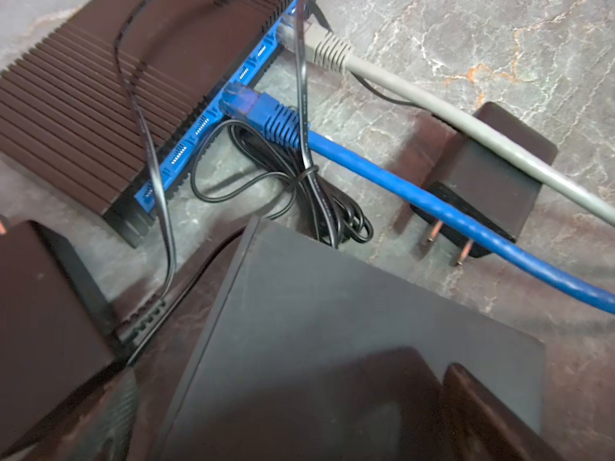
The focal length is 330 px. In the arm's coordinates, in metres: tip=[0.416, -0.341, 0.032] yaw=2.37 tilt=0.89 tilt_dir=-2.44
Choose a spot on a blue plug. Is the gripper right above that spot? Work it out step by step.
Blue plug: at (258, 112)
Spot straight below the gripper: (285, 388)
Error right in the picture ≈ -0.009 m
Error up in the picture ≈ 0.087 m
Picture right, in the arm's axes = (cos(yaw), sin(yaw)) = (cos(2.37), sin(2.37)) = (-0.717, 0.697)
Picture up, in the arm's axes = (-sin(yaw), cos(yaw)) = (-0.697, -0.717)
Move = error right · picture right + error up · picture up = -0.009 · (-0.717, 0.697) + 0.087 · (-0.697, -0.717) = (-0.054, -0.069) m
Target = tip + move = (0.416, -0.341) + (-0.054, -0.069) = (0.362, -0.410) m
Length of the move = √((-0.054)² + (-0.069)²) = 0.088 m
Lined up (within 0.02 m)? 0.088 ≥ 0.02, so no
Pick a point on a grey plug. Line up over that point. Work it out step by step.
Grey plug: at (325, 48)
Spot straight below the gripper: (285, 388)
Error right in the picture ≈ 0.019 m
Error up in the picture ≈ 0.120 m
Picture right, in the arm's axes = (cos(yaw), sin(yaw)) = (cos(2.37), sin(2.37)) = (-0.717, 0.697)
Picture up, in the arm's axes = (-sin(yaw), cos(yaw)) = (-0.697, -0.717)
Move = error right · picture right + error up · picture up = 0.019 · (-0.717, 0.697) + 0.120 · (-0.697, -0.717) = (-0.097, -0.073) m
Target = tip + move = (0.416, -0.341) + (-0.097, -0.073) = (0.319, -0.414) m
Length of the move = √((-0.097)² + (-0.073)²) = 0.121 m
Lined up before moving (within 0.02 m)? 0.121 ≥ 0.02, so no
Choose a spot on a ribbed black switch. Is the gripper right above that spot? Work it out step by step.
Ribbed black switch: at (138, 75)
Spot straight below the gripper: (285, 388)
Error right in the picture ≈ -0.052 m
Error up in the picture ≈ 0.094 m
Picture right, in the arm's axes = (cos(yaw), sin(yaw)) = (cos(2.37), sin(2.37)) = (-0.717, 0.697)
Picture up, in the arm's axes = (-sin(yaw), cos(yaw)) = (-0.697, -0.717)
Move = error right · picture right + error up · picture up = -0.052 · (-0.717, 0.697) + 0.094 · (-0.697, -0.717) = (-0.028, -0.104) m
Target = tip + move = (0.416, -0.341) + (-0.028, -0.104) = (0.388, -0.445) m
Length of the move = √((-0.028)² + (-0.104)²) = 0.108 m
Lined up (within 0.02 m)? 0.108 ≥ 0.02, so no
